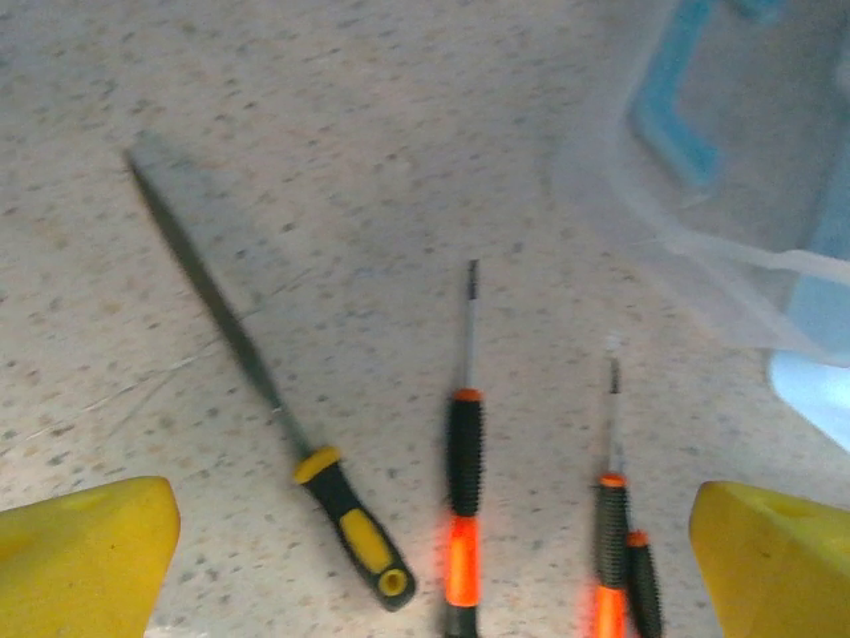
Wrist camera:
1. If the image were displayed upside down on a monitor, which of the screwdriver @ (465,464) or the black-and-yellow handle @ (379,561) would a viewer see further down the screen?
The screwdriver
2. To drag a selection box from the center of the screwdriver @ (465,464) to the center of the black-and-yellow handle @ (379,561) in top-origin pixel coordinates, would the y displacement be negative or positive?
Positive
